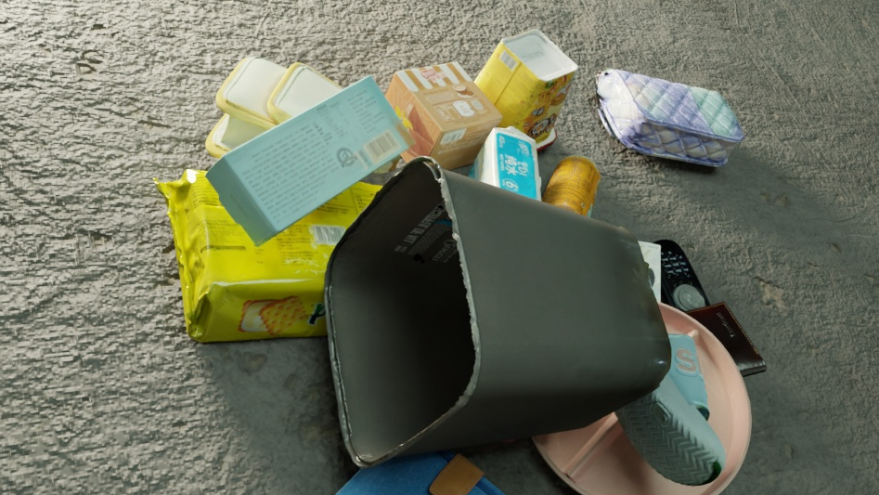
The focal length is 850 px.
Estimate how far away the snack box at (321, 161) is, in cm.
74.0
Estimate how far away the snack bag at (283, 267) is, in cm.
77.9
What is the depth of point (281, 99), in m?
0.812
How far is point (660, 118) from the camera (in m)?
1.145
